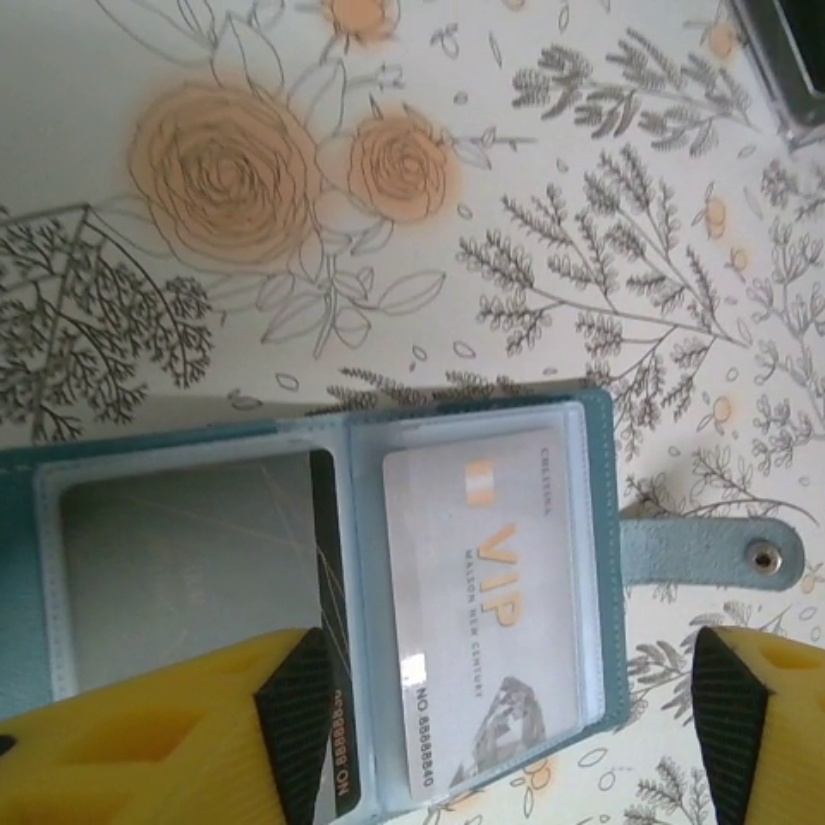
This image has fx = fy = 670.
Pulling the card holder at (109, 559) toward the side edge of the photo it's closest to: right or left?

left

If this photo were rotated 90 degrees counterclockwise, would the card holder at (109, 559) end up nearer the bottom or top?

bottom

